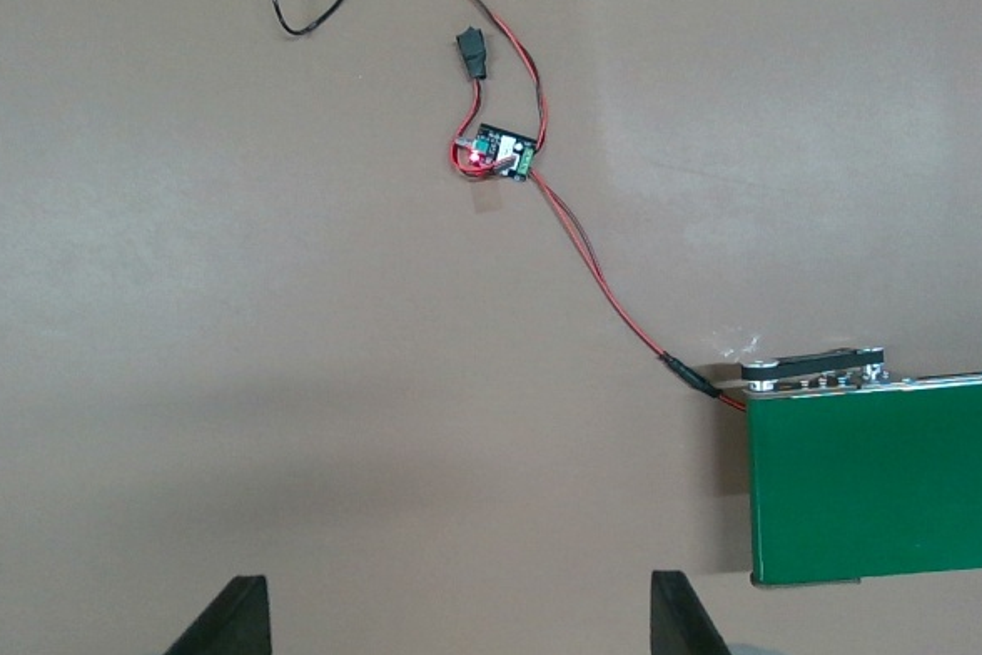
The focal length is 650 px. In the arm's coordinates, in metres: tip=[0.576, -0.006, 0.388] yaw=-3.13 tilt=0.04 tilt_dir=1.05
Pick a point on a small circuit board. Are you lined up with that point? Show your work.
Small circuit board: at (496, 144)
Going straight down, the gripper lands at: (502, 359)
Offset right in the picture ≈ -0.002 m
Offset up in the picture ≈ 0.178 m
Picture right, in the arm's axes = (cos(yaw), sin(yaw)) = (cos(-3.13), sin(-3.13)) = (-1.000, -0.012)
Picture up, in the arm's axes = (-sin(yaw), cos(yaw)) = (0.012, -1.000)
Move = offset right × picture right + offset up × picture up = -0.002 × (-1.000, -0.012) + 0.178 × (0.012, -1.000) = (0.004, -0.178) m
Goal = tip + move = (0.576, -0.006) + (0.004, -0.178) = (0.580, -0.184) m
Distance to move = √(0.004² + (-0.178)²) = 0.178 m
Lined up (within 0.02 m)? 0.178 ≥ 0.02, so no
